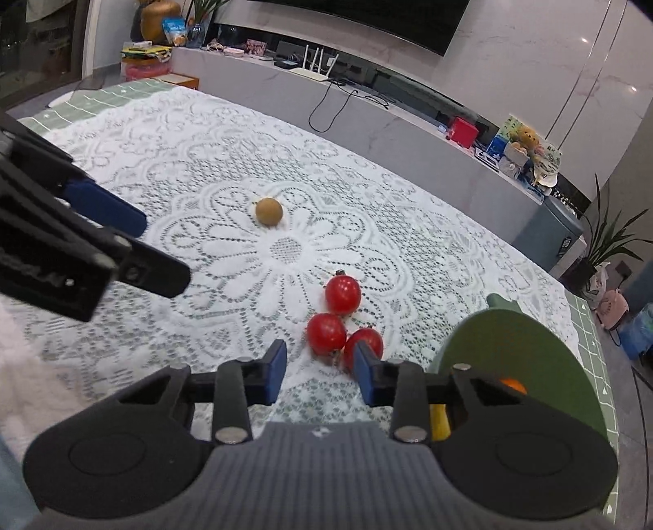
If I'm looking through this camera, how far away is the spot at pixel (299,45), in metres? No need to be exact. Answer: 1.45 metres
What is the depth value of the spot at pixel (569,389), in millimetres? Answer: 182 millimetres
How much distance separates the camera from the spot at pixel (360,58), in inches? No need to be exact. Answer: 55 inches
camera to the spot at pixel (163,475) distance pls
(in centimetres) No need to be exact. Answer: 4 centimetres
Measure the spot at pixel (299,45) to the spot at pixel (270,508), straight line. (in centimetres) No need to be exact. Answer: 200 centimetres
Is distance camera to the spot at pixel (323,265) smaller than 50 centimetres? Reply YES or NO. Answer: YES
